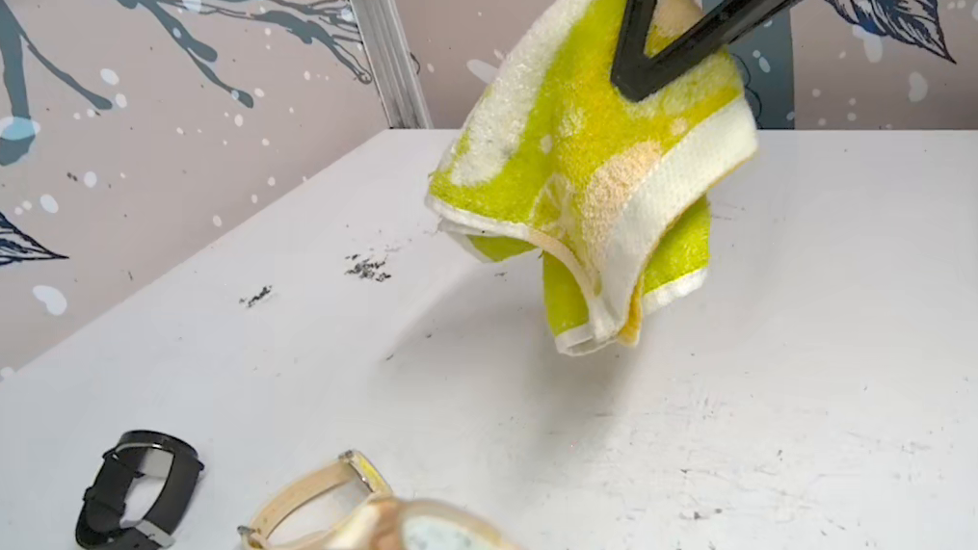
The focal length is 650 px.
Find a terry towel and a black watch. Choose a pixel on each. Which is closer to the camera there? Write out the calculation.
Terry towel: pixel (573, 172), depth ≈ 26.3 cm
Black watch: pixel (123, 541), depth ≈ 32.1 cm
Compare the depths: 26.3 < 32.1
Closer: terry towel
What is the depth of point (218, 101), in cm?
67.7
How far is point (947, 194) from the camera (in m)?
0.476
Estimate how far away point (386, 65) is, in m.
0.854
